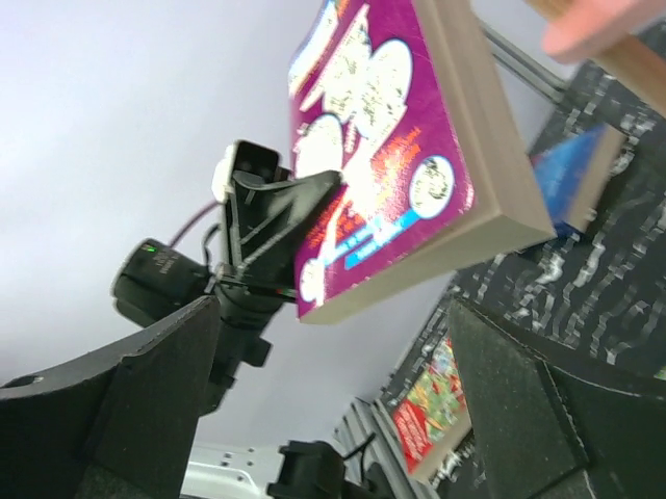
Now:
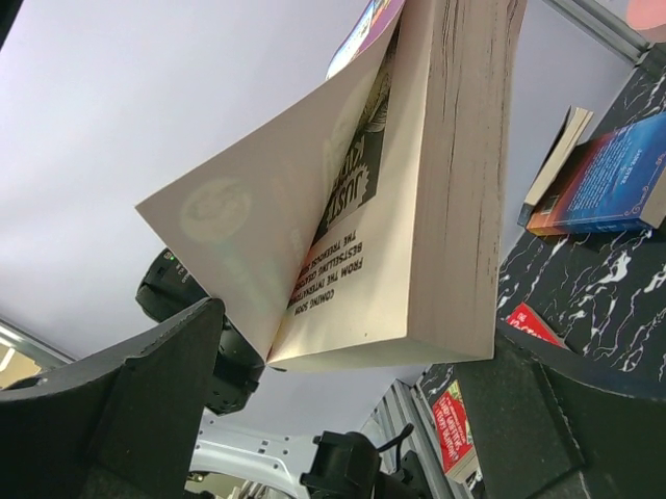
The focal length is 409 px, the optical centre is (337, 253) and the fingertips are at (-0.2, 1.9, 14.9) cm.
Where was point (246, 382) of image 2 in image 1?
[222, 378]
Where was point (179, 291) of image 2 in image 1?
[159, 282]
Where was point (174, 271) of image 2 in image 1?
[152, 263]
